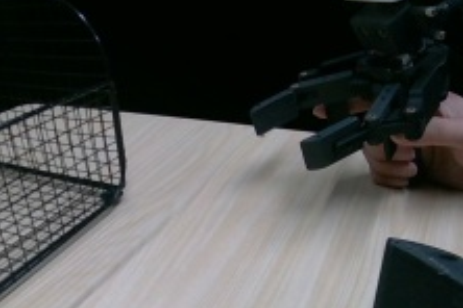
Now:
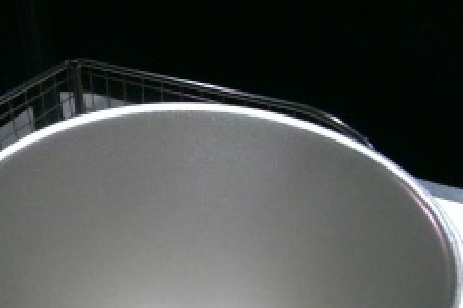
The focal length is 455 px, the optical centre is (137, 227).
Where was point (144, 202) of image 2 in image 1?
out of view
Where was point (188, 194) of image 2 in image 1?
out of view
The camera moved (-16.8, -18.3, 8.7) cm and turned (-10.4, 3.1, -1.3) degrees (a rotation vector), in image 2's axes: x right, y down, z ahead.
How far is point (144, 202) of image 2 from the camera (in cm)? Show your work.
Same point in image 1: out of view, so can't triangulate
Depth: about 10.0 cm
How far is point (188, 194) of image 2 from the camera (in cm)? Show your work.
Same point in image 1: out of view, so can't triangulate
Depth: about 10.0 cm
